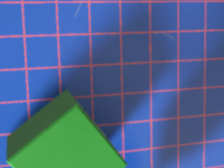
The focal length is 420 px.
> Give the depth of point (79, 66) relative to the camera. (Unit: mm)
The distance from the camera to point (79, 66) is 130 mm.
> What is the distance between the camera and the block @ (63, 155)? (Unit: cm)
The depth of the block @ (63, 155) is 11.0 cm.
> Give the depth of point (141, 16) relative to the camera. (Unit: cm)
The range from the camera to point (141, 16) is 13.2 cm.
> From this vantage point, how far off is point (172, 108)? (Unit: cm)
The depth of point (172, 108) is 14.0 cm.
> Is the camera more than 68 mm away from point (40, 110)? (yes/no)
Yes
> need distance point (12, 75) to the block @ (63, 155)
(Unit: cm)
The distance from point (12, 75) to the block @ (63, 155) is 3.1 cm.
